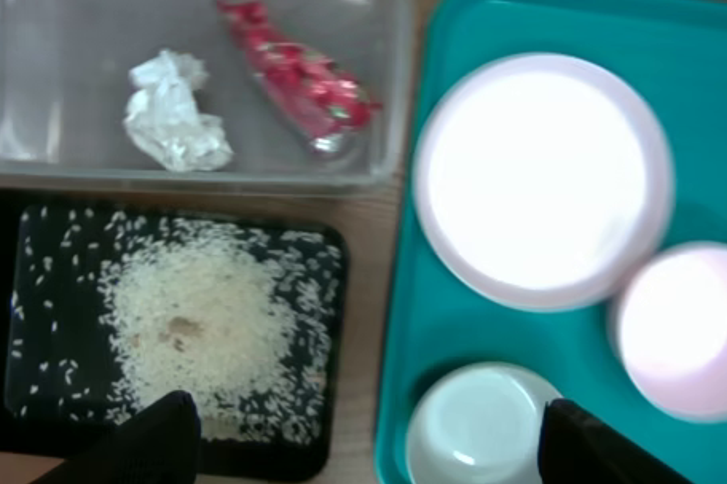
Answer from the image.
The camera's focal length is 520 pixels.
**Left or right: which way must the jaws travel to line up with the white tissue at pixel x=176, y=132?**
left

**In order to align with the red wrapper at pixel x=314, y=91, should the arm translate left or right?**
left

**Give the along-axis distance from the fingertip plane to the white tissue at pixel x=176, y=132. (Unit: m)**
about 0.280 meters

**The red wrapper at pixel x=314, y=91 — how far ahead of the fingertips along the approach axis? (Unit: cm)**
about 28.3 centimeters

